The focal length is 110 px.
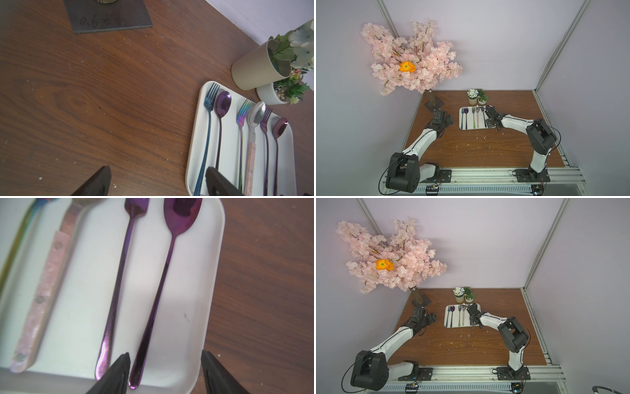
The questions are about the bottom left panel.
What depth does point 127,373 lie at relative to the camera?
0.313ft

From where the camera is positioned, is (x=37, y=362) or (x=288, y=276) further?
(x=288, y=276)

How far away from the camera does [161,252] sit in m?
0.12

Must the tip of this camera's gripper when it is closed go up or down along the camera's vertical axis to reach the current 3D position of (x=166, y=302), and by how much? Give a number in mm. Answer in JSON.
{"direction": "up", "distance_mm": 45}

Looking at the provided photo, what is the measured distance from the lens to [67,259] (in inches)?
4.23

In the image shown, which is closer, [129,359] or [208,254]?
[129,359]

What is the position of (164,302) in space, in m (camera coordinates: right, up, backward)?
(0.002, -0.006, -0.117)

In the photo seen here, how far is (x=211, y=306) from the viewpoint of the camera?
0.12 meters

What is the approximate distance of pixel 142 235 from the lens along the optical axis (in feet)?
0.39

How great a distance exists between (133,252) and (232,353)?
150 millimetres

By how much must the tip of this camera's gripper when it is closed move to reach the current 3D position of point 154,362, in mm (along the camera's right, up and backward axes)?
(-8, -13, -18)

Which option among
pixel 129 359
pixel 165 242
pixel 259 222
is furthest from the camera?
pixel 259 222

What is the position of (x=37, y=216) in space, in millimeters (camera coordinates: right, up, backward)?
(-122, 73, -107)

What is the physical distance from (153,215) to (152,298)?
0.278 ft

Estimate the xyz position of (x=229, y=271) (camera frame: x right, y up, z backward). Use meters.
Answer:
(0.079, 0.028, -0.130)

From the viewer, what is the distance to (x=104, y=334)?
108mm

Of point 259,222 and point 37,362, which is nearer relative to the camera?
point 37,362

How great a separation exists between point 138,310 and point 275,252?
186 millimetres

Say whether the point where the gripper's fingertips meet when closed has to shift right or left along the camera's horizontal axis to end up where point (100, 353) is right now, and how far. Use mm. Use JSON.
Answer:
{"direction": "left", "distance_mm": 61}

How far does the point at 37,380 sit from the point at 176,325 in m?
0.14

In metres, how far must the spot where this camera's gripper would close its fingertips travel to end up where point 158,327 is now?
0.03

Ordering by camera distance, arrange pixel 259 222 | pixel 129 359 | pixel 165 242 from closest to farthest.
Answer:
pixel 129 359 → pixel 165 242 → pixel 259 222

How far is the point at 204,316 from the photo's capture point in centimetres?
11.8

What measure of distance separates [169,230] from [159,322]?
0.10 metres

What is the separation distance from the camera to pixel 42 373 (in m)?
0.10

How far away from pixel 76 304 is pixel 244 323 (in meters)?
0.18

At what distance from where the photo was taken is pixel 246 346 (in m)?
0.12
